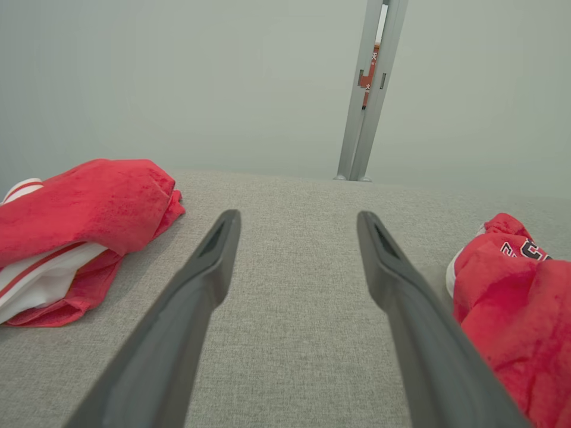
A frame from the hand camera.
The camera's distance to the point at [470, 109] comes out to 67.6 centimetres.
Relative to the camera, the point at [391, 63] sits at a depth of 62.4 centimetres.
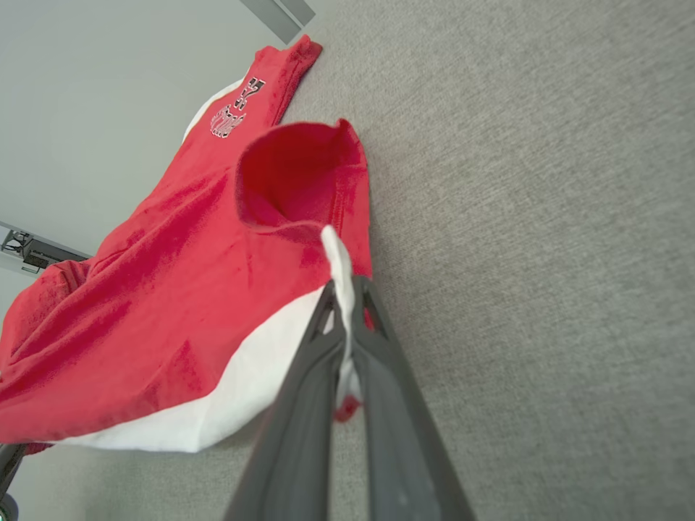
The camera's distance to the point at [568, 221] comes out to 10.8 centimetres.
Relative to the camera, the point at [348, 186] sits at a depth of 16.7 centimetres.
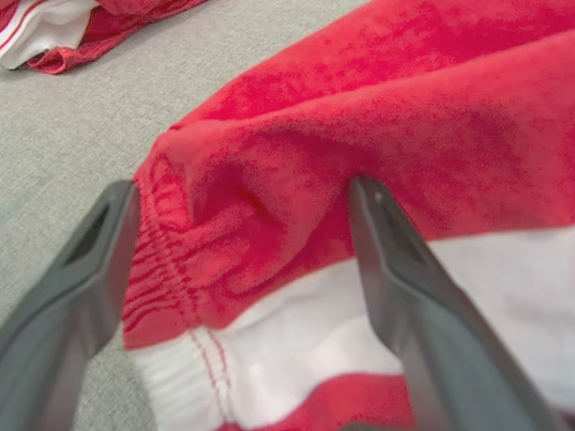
The camera's distance to the point at [162, 50] comes out to 35.0 centimetres.
Relative to the camera, the point at [176, 29] sits at a depth of 37.3 centimetres.
